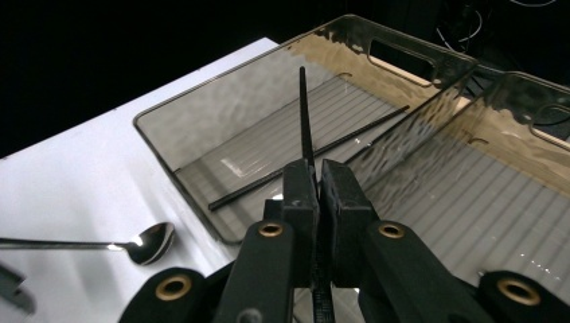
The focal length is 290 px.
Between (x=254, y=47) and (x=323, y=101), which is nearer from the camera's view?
(x=323, y=101)

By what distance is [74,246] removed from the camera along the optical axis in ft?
0.824

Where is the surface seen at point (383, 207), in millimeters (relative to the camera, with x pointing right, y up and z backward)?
(78, -37, -229)

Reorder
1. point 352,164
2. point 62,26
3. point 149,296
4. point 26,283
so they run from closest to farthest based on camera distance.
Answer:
1. point 149,296
2. point 352,164
3. point 26,283
4. point 62,26

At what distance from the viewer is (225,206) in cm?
26.4

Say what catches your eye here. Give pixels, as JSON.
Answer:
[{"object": "black chopstick", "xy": [304, 115]}]

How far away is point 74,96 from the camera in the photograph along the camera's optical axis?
472 millimetres

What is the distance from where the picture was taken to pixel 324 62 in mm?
358

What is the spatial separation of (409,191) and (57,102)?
526 millimetres

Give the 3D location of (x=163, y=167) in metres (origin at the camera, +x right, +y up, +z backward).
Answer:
(-0.084, -0.004, -0.201)

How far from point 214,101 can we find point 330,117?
12.8 centimetres

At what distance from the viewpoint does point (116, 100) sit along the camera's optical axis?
52.1 centimetres

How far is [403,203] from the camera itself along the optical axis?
25.0 cm

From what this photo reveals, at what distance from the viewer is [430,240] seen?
0.742ft

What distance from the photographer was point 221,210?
26.2 centimetres

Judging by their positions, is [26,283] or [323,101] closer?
[26,283]

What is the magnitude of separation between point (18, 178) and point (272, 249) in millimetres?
380

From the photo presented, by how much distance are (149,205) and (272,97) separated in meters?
0.169
